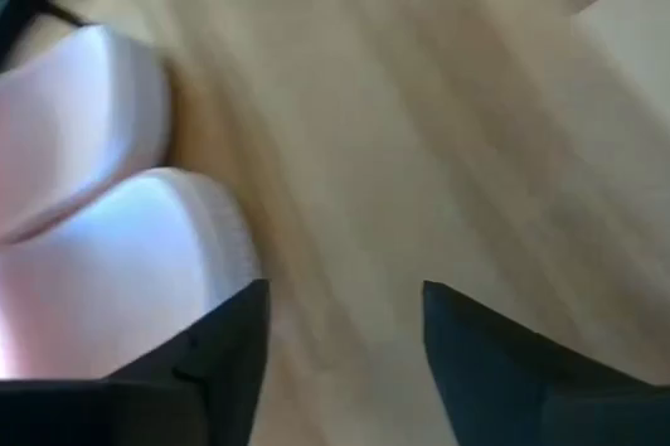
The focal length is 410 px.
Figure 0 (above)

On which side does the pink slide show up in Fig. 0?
Left.
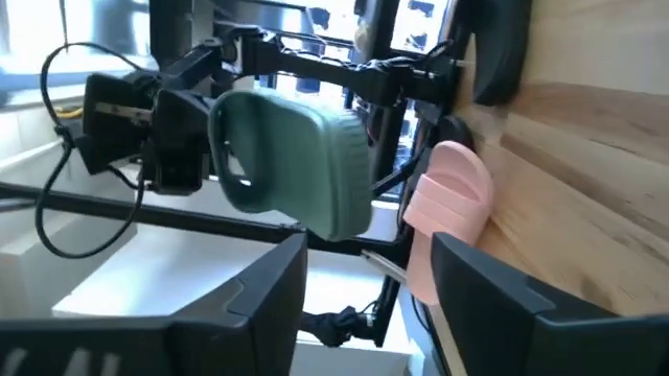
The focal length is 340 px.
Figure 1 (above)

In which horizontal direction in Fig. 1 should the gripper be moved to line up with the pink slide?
Right.
